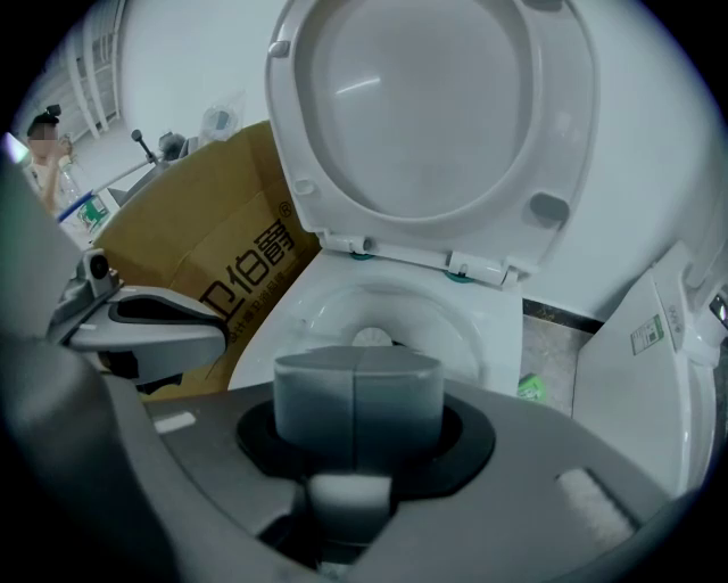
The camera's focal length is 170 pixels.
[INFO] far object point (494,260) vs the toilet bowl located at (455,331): toilet bowl located at (455,331)
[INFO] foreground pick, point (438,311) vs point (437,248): point (437,248)
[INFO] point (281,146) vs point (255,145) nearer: point (281,146)
